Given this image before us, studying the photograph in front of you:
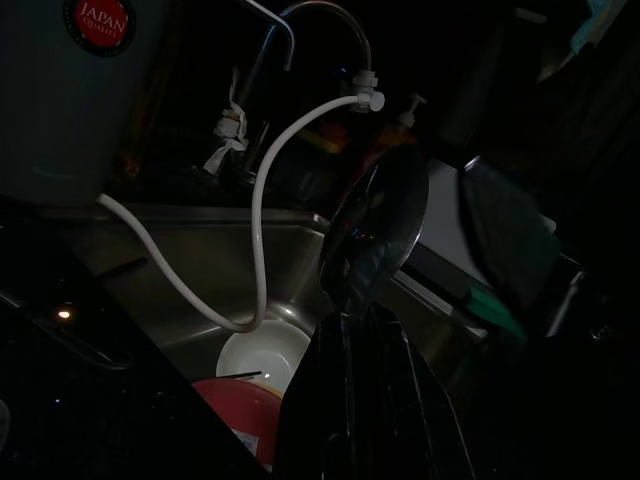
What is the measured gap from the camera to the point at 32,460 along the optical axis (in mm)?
162

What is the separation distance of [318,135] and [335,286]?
2.031 feet

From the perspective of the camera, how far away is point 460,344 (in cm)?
62.7

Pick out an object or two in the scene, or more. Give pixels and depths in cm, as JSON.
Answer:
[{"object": "glossy metal spoon", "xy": [376, 232], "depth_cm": 11.6}]

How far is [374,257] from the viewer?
0.369ft

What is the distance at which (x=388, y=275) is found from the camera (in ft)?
0.373

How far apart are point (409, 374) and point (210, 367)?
1.726 feet

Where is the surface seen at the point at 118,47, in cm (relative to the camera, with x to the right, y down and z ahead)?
(-15.2, -14.1, 29.4)

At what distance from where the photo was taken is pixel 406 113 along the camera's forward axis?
75.3 cm

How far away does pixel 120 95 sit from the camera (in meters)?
0.319

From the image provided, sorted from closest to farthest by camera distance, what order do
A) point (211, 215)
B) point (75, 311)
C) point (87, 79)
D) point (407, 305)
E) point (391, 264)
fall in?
1. point (391, 264)
2. point (75, 311)
3. point (87, 79)
4. point (211, 215)
5. point (407, 305)

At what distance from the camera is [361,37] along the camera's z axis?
1.785ft

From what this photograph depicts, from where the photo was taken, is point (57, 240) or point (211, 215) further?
point (211, 215)

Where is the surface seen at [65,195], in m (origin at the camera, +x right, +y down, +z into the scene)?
(-0.216, -0.036, 0.332)

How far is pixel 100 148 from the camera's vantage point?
335 mm

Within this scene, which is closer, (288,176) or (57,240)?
(57,240)

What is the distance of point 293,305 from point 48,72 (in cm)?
51.8

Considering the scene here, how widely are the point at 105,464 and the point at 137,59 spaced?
28.1 cm
